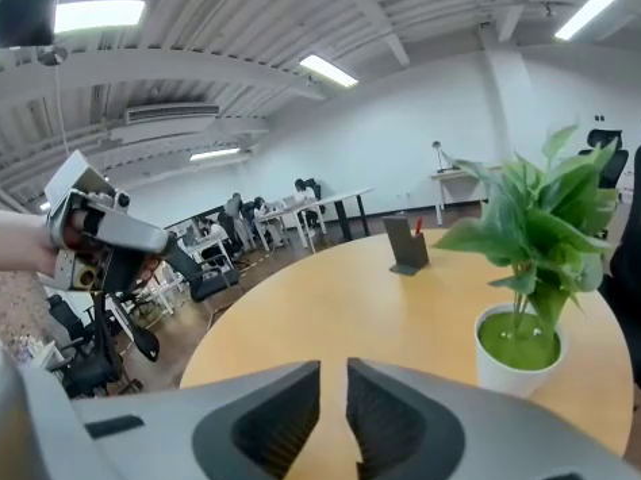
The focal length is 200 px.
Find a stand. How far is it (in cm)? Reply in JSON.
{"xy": [409, 245], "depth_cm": 51.7}
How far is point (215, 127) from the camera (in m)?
3.396
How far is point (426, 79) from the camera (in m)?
2.609
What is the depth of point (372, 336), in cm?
37.8
